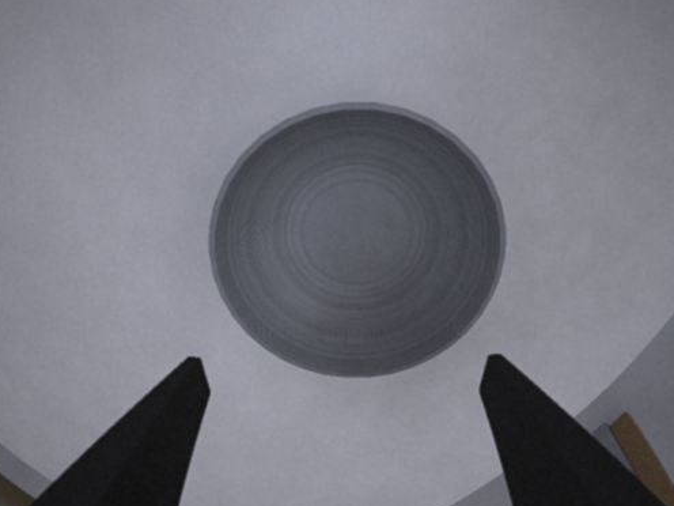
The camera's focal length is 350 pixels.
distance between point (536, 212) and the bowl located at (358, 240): 11 centimeters
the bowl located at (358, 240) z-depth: 20 centimeters
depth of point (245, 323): 18 centimeters
